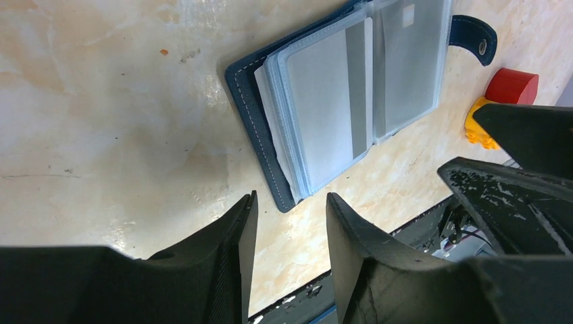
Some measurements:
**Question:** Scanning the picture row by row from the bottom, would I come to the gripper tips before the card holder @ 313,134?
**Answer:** yes

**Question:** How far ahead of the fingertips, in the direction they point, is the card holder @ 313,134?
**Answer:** 3.3 centimetres

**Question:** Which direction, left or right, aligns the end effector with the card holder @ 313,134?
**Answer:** right

